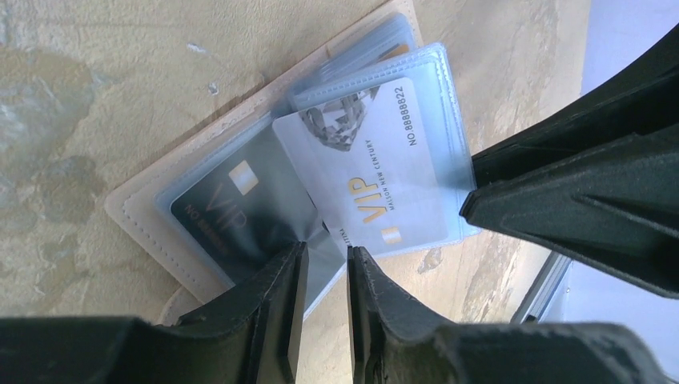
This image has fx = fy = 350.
the dark VIP credit card at (246, 212) left or right of hand = Left.
the gold VIP card at (352, 139) lateral offset from jaws = 0.011 metres to the right.
the gold VIP card at (352, 139) depth along approach from fingertips = 0.023 metres.
the dark VIP credit card at (246, 212) distance from lens = 0.132 metres.
